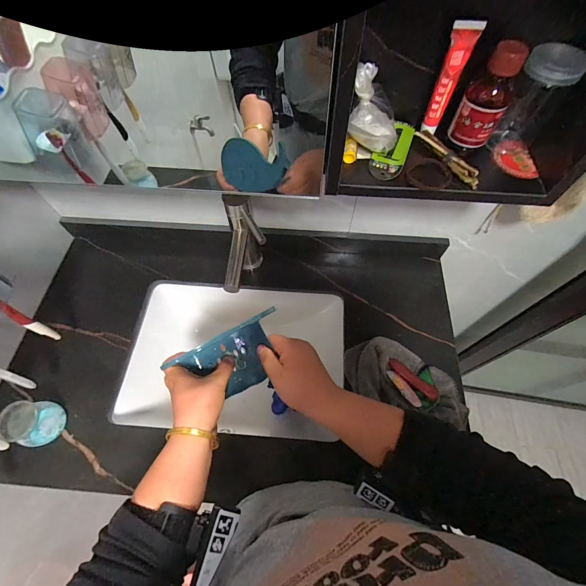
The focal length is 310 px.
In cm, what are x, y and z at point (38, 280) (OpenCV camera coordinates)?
(-48.6, -2.5, 59.0)

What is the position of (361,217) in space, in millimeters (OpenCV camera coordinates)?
(128, -140, 573)

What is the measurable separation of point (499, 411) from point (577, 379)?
35.3cm

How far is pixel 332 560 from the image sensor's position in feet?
0.731

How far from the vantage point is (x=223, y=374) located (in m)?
0.387

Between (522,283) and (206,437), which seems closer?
(206,437)

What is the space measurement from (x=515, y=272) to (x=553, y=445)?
2.942 feet

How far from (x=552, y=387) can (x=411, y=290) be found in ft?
3.796

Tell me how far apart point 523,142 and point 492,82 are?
0.096m

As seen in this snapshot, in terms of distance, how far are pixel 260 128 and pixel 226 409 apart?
54.2cm

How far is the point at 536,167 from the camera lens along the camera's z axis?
35.7 cm

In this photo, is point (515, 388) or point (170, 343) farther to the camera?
point (515, 388)

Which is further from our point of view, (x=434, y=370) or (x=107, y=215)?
(x=107, y=215)

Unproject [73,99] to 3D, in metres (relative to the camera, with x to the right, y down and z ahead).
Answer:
(-0.362, -0.319, 0.510)

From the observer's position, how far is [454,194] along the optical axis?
1.150 ft

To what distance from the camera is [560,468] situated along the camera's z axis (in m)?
1.111

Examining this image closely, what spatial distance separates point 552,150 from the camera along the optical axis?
0.334m

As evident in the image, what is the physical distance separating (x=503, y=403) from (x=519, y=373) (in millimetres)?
262

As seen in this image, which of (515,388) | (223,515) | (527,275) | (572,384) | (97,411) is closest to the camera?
(223,515)

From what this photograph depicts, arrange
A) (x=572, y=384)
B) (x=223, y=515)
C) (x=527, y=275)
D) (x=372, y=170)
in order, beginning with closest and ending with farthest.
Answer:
(x=223, y=515) < (x=372, y=170) < (x=527, y=275) < (x=572, y=384)

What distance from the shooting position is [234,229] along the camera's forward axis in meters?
0.531

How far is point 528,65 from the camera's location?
31.1 centimetres

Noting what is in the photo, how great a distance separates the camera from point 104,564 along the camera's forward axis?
0.252 meters
